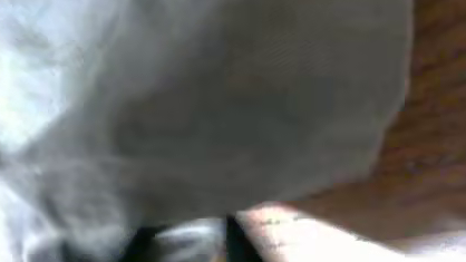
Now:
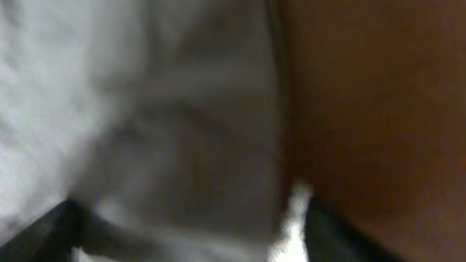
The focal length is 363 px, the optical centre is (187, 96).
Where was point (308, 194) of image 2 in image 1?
moved
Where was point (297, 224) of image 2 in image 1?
moved
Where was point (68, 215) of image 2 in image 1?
on the gripper
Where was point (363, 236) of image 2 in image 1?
on the gripper
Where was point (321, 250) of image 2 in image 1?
on the gripper
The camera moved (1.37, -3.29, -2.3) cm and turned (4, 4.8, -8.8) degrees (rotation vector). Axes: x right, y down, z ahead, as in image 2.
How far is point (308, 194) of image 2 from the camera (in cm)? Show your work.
Same point in image 1: it moved, so can't triangulate
Depth by eye: about 9.2 cm
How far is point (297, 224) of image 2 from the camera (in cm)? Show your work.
Same point in image 1: it moved, so can't triangulate
Depth by eye: about 9.4 cm
